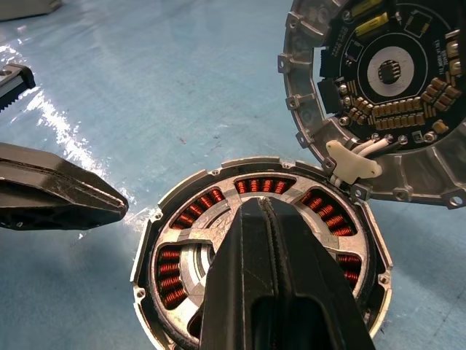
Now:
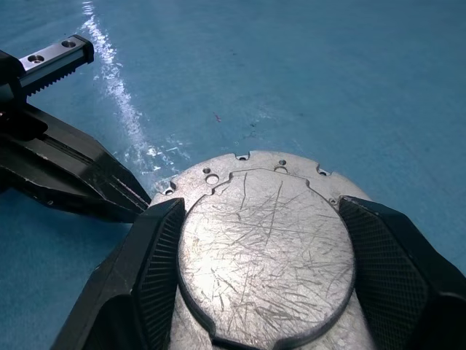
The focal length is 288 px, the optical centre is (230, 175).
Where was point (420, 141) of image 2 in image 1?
hidden
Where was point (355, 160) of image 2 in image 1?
hidden
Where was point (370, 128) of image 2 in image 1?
hidden
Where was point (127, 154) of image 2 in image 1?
hidden
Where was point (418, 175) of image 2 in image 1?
hidden
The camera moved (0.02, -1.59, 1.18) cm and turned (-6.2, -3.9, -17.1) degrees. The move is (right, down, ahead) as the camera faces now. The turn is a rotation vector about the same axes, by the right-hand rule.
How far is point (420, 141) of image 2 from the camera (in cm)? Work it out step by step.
Same point in image 1: hidden, so can't triangulate
Depth: about 18.9 cm
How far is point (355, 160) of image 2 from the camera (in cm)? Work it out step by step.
Same point in image 1: hidden, so can't triangulate
Depth: about 17.8 cm
